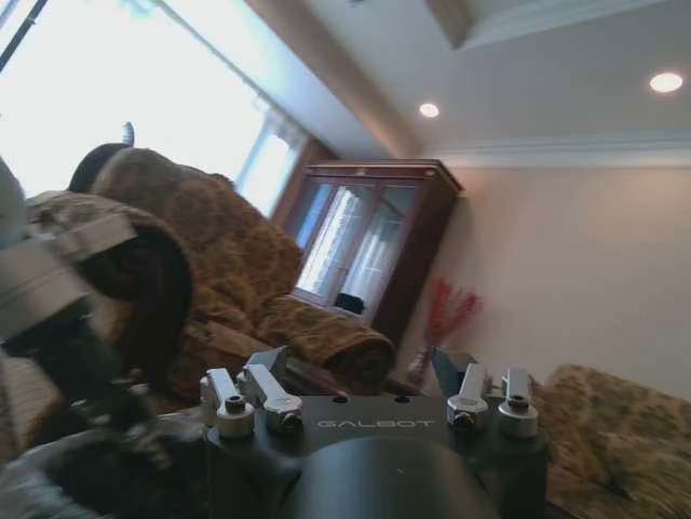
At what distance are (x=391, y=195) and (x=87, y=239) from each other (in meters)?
2.90

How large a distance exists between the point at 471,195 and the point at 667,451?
2018mm

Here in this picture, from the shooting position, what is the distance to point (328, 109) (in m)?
3.35

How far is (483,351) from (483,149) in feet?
5.19

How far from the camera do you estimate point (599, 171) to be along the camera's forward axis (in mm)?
2598

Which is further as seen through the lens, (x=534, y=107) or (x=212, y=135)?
(x=212, y=135)

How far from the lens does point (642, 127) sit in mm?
2437

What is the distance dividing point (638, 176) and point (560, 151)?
520 millimetres

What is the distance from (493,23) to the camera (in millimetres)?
2310

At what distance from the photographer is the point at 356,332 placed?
152.2 cm

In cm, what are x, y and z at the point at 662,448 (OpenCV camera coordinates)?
(120.2, 69.4, 156.1)

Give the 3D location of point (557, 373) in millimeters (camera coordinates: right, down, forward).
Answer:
(1051, 538, 2028)

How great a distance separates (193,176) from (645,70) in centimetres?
223.7

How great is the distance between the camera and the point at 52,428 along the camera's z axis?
0.90 metres

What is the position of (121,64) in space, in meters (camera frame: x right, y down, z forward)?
(-1.502, -1.358, 2.867)

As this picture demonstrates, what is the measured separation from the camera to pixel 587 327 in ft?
7.47

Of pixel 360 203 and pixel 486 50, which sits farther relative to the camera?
pixel 360 203

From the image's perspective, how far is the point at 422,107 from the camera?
3.15 metres

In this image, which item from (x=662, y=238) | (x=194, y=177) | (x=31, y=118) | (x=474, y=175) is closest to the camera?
(x=194, y=177)

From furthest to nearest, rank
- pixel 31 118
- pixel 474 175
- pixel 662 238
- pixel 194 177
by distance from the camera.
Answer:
1. pixel 474 175
2. pixel 31 118
3. pixel 662 238
4. pixel 194 177

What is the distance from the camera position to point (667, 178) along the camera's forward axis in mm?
2333

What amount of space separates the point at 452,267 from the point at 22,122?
2.92 m

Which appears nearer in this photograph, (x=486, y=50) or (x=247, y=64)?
(x=486, y=50)
